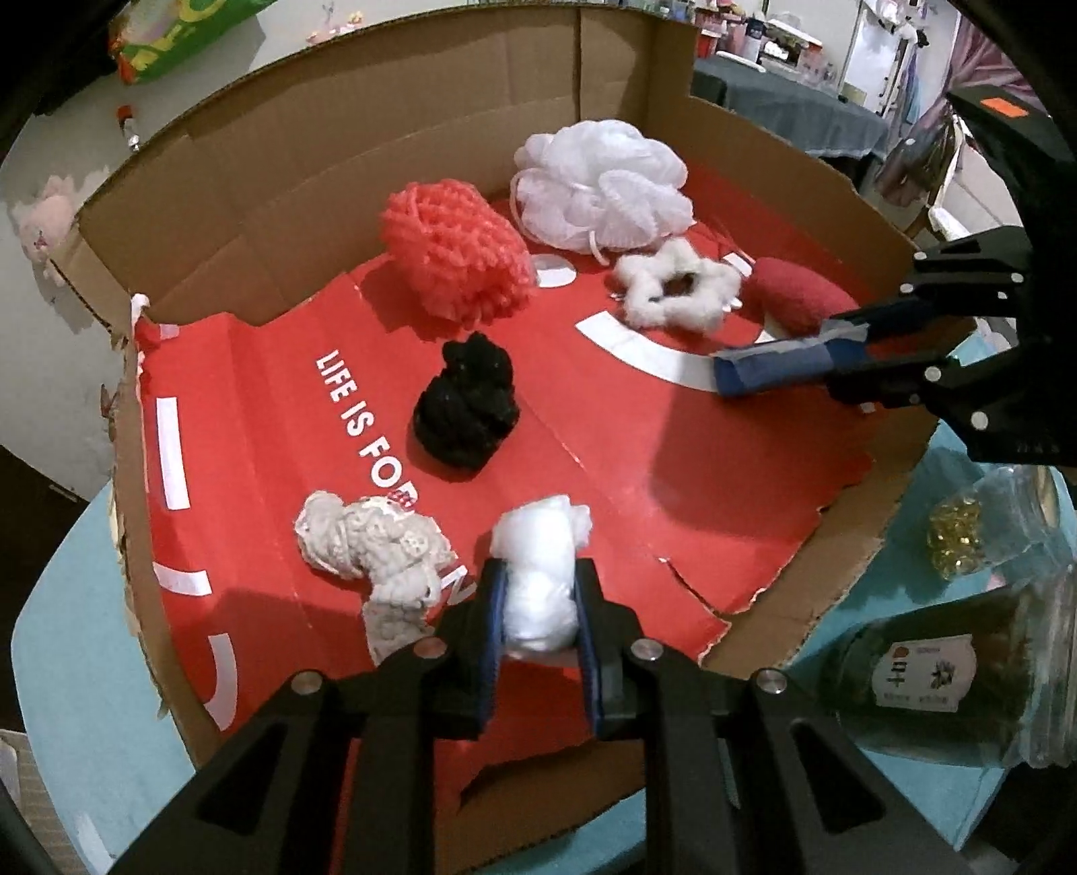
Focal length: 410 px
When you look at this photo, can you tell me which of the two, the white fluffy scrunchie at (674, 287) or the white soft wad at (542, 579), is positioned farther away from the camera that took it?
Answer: the white fluffy scrunchie
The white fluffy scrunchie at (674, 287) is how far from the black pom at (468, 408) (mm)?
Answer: 126 mm
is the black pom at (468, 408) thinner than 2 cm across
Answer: no
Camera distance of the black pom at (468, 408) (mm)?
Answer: 131 mm
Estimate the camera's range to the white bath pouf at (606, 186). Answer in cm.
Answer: 16.4 cm
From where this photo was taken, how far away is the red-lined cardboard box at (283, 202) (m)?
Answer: 0.143 m
